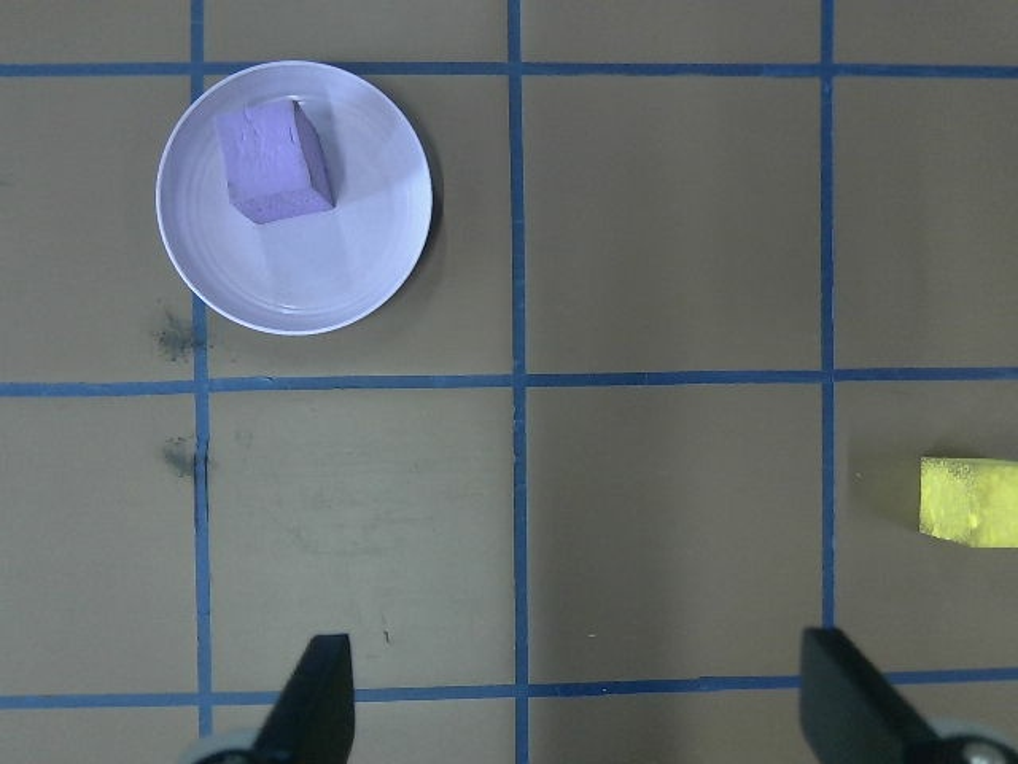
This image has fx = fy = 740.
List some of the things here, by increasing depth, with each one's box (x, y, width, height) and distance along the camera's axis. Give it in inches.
1. purple cube: [215, 99, 119, 124], 19.5 in
2. yellow block: [919, 457, 99, 91], 20.3 in
3. white plate: [156, 62, 277, 272], 21.9 in

